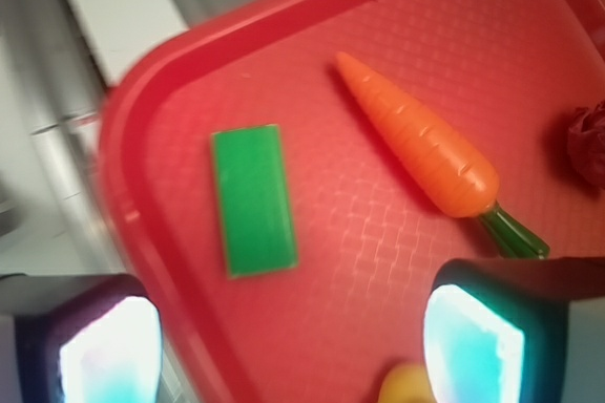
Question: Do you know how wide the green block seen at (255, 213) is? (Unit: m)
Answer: It measures about 0.029 m.

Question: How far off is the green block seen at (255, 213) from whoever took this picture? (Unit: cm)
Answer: Approximately 14.7 cm.

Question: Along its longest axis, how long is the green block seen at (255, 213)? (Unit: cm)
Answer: Estimated 6.1 cm.

